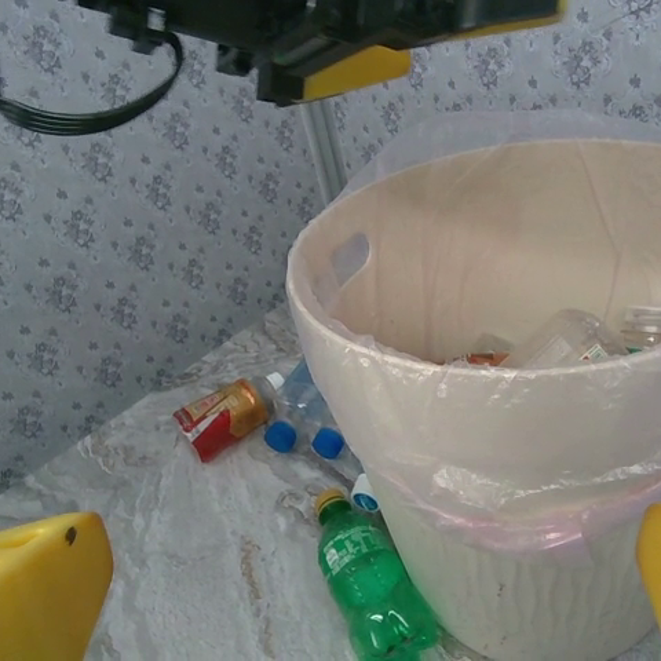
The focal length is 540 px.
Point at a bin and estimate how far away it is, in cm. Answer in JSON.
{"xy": [514, 478], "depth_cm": 21.9}
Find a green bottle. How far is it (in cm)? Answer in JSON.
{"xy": [391, 625], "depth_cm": 37.4}
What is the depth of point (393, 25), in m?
0.15
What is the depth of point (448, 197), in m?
0.41
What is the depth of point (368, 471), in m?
0.32
